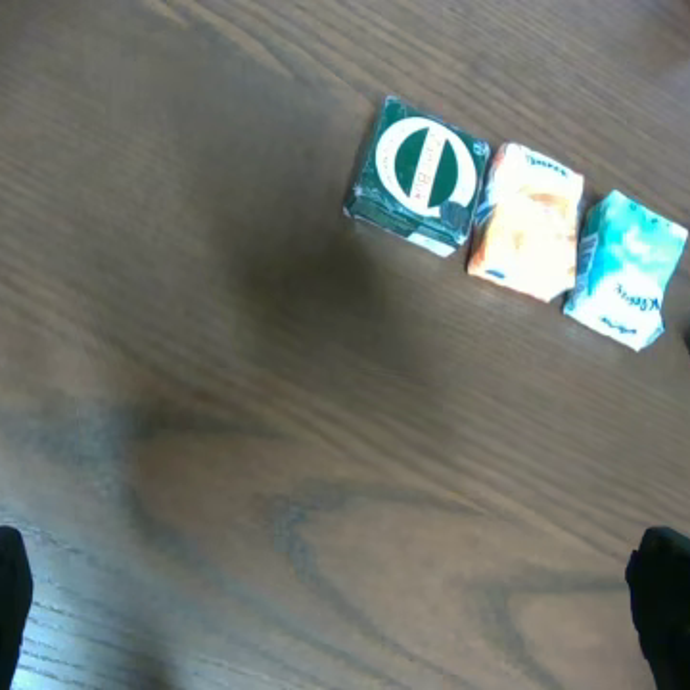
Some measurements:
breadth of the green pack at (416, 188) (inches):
2.5
